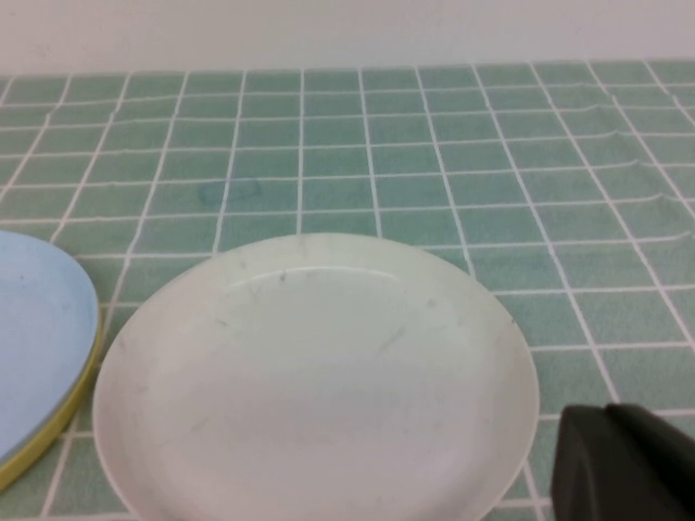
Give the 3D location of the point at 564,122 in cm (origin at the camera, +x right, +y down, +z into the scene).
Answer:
(17.8, -11.6, 52.2)

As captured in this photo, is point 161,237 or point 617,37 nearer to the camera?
point 161,237

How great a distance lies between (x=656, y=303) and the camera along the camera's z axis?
0.366 meters

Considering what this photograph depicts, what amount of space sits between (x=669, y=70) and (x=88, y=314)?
1.759 ft

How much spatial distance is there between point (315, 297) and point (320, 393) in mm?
64

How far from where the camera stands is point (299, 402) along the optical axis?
12.11 inches

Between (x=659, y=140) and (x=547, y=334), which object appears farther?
(x=659, y=140)

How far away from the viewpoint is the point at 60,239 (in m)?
0.408

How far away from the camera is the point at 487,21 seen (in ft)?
1.881

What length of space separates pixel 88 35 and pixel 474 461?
1.577 ft

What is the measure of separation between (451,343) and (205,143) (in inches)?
10.43

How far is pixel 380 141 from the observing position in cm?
50.2

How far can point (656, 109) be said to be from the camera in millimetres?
540

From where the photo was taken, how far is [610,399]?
1.031 feet

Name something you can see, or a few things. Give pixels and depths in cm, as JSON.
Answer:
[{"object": "yellow plate", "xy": [53, 435], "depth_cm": 28.5}]

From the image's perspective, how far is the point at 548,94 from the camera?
0.558 meters

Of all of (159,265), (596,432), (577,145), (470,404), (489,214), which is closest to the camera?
(596,432)

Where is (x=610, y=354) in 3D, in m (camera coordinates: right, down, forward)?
(0.138, 0.044, 0.336)
